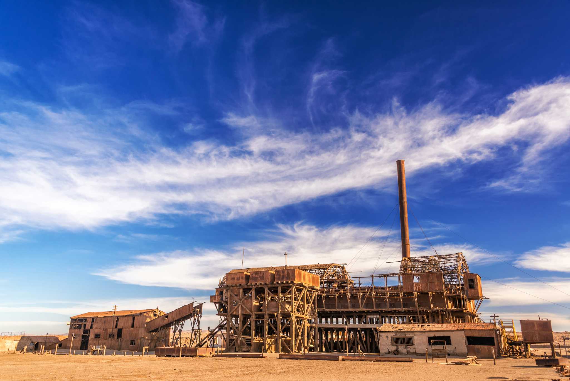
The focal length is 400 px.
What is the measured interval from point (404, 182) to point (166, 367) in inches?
2161

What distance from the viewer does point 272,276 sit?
4925cm

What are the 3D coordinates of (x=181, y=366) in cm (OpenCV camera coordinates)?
(-761, 1286, 2934)

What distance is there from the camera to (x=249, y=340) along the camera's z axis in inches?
1948

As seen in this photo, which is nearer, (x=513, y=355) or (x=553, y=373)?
(x=553, y=373)

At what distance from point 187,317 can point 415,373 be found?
125ft

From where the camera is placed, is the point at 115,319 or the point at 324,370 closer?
the point at 324,370

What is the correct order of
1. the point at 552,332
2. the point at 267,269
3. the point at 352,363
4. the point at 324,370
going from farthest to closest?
1. the point at 267,269
2. the point at 552,332
3. the point at 352,363
4. the point at 324,370

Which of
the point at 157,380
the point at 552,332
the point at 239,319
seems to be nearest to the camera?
the point at 157,380

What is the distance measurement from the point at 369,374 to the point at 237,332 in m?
27.7

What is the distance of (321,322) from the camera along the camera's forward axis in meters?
61.1

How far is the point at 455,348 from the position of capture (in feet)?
130

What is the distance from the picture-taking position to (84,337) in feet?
227

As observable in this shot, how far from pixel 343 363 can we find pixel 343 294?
26012mm

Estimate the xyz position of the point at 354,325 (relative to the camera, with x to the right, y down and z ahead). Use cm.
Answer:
(933, 1803, 5341)

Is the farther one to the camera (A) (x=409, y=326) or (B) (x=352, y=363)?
(A) (x=409, y=326)

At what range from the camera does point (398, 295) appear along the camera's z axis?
182 ft

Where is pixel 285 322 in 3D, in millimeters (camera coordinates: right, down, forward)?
(93, 17661, 53531)

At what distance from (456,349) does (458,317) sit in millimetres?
16890

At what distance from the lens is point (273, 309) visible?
47.6 metres

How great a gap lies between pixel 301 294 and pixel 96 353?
29079 mm

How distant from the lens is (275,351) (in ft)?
153

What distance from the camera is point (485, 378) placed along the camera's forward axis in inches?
870
